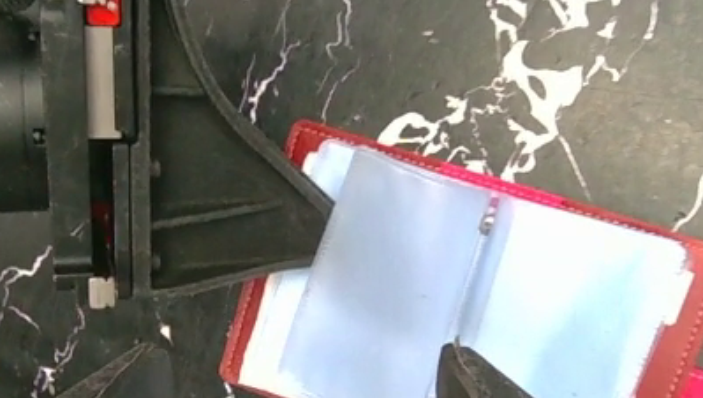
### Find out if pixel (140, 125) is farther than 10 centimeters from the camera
Yes

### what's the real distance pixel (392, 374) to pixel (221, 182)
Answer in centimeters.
9.4

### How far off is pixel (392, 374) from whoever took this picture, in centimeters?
27.3

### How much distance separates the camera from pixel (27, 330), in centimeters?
32.3

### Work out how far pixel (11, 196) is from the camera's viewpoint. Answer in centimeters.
21.0

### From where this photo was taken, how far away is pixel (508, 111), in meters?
0.272

